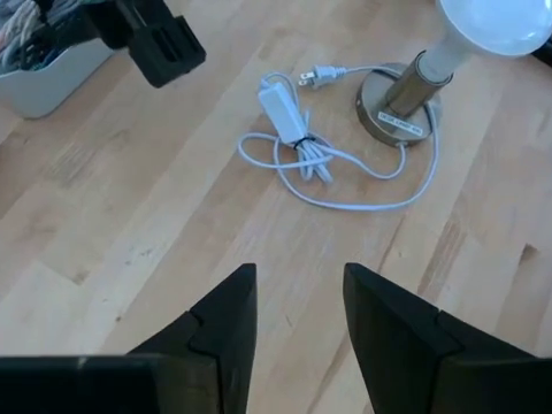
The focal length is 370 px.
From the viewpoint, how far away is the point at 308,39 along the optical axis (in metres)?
0.439

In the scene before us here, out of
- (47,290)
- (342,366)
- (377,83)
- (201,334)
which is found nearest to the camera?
(201,334)

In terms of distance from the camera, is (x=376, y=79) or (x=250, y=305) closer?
(x=250, y=305)

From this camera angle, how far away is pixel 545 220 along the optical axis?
438mm

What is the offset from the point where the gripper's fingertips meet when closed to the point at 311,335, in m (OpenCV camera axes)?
(0.026, 0.102, 0.244)

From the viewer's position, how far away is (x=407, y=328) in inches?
2.69

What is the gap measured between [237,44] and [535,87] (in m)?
0.386

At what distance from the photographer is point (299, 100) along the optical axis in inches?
16.36

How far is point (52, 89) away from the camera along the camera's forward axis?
1.093ft

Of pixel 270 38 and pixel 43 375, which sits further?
pixel 270 38

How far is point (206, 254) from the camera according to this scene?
35.3 centimetres

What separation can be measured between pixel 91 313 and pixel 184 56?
23.1 centimetres

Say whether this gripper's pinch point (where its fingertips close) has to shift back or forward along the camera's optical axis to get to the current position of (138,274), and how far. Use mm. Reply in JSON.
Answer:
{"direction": "forward", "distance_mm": 227}

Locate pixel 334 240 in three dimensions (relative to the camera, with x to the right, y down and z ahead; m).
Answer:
(0.059, 0.035, 0.382)

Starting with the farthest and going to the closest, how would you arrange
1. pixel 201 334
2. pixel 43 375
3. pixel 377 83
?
pixel 377 83 > pixel 201 334 > pixel 43 375

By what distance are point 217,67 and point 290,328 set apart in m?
0.284

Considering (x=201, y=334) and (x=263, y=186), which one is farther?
(x=263, y=186)

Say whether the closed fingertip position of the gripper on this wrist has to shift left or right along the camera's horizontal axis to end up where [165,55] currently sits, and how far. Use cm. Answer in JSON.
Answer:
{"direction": "left", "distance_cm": 7.7}

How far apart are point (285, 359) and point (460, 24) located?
309 mm

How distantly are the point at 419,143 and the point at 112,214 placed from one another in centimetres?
33.8

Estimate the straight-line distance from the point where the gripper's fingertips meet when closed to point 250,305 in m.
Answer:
0.029

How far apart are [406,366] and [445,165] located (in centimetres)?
40.7

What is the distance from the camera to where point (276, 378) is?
337 mm

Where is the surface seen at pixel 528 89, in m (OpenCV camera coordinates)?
(0.324, -0.151, 0.486)

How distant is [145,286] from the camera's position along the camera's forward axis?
33.5cm

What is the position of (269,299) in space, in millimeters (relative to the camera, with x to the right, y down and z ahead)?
(-6, 88, 354)

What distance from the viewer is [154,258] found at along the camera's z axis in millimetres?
343
